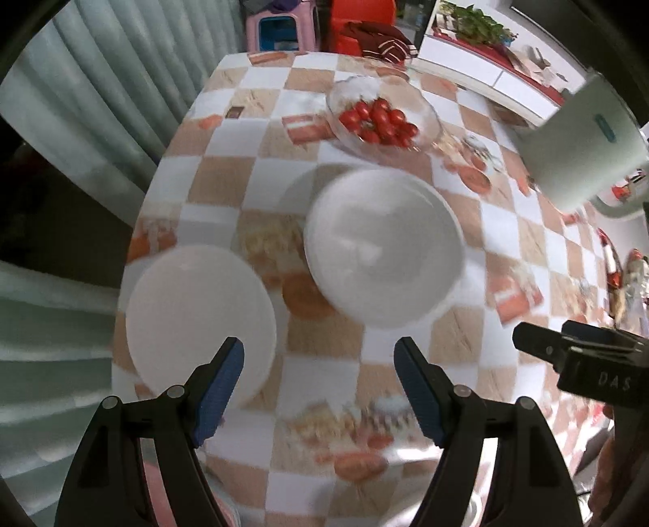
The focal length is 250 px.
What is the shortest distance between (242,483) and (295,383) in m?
0.131

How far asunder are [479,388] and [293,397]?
0.631 feet

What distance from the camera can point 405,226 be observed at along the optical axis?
0.228m

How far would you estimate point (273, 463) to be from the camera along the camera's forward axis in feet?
0.613

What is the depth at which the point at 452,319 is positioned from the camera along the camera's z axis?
21.9cm

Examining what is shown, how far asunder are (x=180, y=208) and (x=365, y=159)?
205 millimetres

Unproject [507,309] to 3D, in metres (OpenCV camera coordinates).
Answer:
(0.211, 0.037, 0.223)

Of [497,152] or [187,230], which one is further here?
[497,152]

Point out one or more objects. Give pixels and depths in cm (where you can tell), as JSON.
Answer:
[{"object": "large grey-green jug", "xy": [584, 142]}, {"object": "curtain", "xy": [80, 122]}, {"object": "white bowl", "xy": [383, 247], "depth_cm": 23.0}, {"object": "white plate", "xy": [198, 314], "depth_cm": 19.9}]

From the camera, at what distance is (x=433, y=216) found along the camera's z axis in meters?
0.203

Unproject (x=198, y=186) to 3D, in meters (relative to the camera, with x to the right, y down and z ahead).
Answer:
(-0.131, -0.097, 0.235)

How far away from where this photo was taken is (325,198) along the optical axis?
0.621 feet

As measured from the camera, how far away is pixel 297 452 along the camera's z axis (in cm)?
19.1

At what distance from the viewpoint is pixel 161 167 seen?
0.238 m

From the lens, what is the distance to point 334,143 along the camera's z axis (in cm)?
25.2

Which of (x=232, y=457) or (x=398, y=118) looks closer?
(x=232, y=457)

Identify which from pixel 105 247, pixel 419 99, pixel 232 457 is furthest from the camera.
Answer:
pixel 105 247

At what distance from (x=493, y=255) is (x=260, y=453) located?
32.1cm
